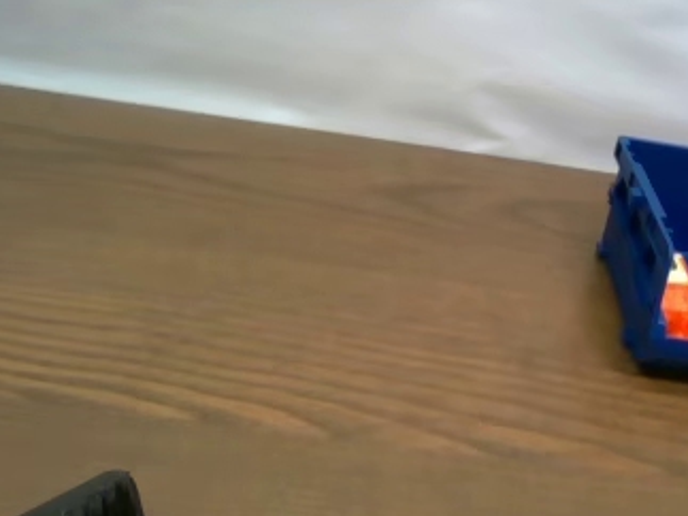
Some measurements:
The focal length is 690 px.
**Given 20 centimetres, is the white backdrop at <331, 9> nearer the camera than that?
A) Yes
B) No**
B) No

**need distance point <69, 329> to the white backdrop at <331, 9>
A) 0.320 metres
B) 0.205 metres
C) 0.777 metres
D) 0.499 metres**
A) 0.320 metres

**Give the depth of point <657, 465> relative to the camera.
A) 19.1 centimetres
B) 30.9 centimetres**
B) 30.9 centimetres

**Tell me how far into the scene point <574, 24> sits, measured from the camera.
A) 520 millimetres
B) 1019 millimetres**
A) 520 millimetres

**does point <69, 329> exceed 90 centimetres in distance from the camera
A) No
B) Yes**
A) No

